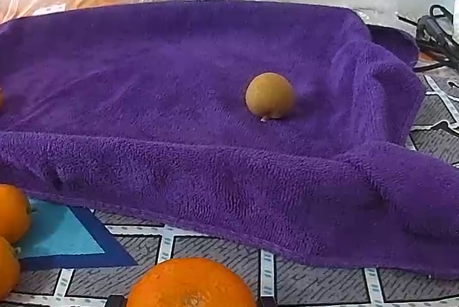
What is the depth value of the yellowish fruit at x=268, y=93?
approx. 20.2 cm
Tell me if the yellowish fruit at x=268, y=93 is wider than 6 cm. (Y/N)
N
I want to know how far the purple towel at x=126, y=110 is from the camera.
approx. 23.8 cm
